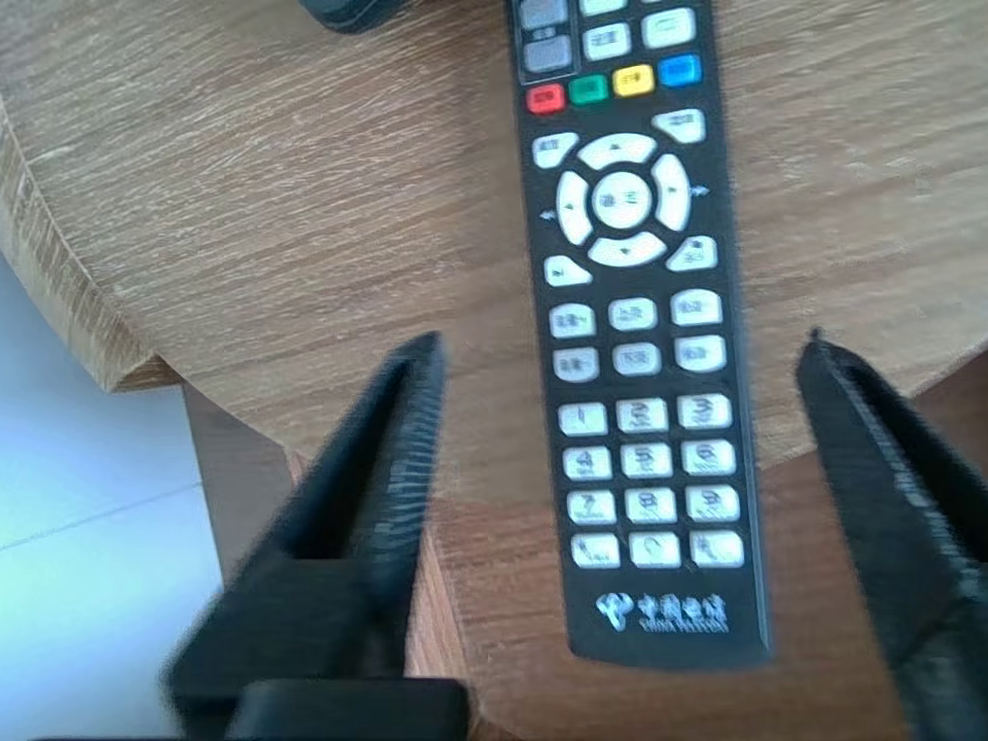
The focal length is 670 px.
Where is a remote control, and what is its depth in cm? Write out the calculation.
Pixel: (615, 58)
Opposite edges: (540, 341), (740, 321)
Apparent size = sqrt((740 - 540)^2 + (341 - 321)^2) = 201 px
Physical size: about 5.0 cm
Distance from the camera = focal length * physical size / apparent size = 670 * 5.0 / 201 = 16.7 cm
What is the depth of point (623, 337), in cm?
16.5
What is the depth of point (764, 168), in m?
0.169
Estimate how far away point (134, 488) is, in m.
0.808
